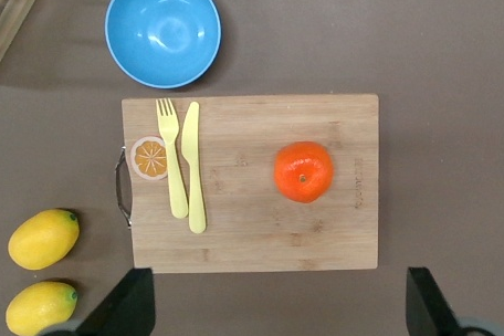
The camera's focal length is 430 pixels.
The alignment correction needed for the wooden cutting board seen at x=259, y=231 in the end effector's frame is 0.06 m left and 0.13 m down.
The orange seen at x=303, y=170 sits 0.33 m from the gripper's fingertips.
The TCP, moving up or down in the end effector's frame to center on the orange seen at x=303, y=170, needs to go 0.03 m down.
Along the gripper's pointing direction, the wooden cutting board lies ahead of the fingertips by 0.40 m.
